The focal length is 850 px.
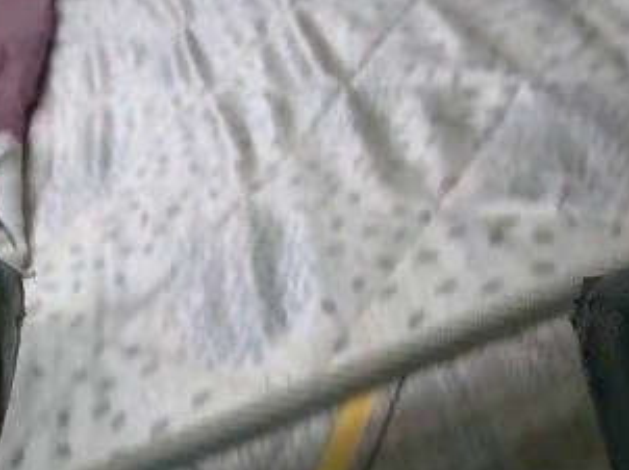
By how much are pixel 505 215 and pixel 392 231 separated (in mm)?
44

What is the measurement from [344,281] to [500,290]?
61mm

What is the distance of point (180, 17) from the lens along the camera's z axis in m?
0.65

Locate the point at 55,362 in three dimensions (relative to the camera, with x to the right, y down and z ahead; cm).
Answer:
(-10.8, 5.4, 34.5)

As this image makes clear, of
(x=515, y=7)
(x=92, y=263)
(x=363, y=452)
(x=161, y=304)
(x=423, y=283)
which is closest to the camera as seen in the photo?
(x=363, y=452)

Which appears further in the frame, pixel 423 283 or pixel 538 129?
pixel 538 129

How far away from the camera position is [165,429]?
297 mm

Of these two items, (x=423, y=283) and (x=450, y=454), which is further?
(x=423, y=283)

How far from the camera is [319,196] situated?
386mm

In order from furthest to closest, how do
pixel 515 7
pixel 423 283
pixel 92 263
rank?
pixel 515 7
pixel 92 263
pixel 423 283

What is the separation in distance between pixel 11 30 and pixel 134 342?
0.45 meters

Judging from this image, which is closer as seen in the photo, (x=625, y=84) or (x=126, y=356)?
(x=126, y=356)

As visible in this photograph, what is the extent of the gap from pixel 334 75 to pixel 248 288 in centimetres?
17.5

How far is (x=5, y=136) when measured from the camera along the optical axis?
1.667 ft

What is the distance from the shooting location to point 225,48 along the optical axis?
56.2cm

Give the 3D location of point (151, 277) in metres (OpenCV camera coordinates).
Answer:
(-0.073, 0.019, 0.375)

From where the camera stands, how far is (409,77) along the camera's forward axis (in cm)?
44.7

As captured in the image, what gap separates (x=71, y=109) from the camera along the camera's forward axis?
0.57 metres

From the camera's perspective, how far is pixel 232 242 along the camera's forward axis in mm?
379

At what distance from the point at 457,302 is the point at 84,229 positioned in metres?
0.21

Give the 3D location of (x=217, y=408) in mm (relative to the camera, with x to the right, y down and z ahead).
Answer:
(-35, 62, 299)

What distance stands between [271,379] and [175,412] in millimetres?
37

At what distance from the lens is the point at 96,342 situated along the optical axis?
0.35 meters
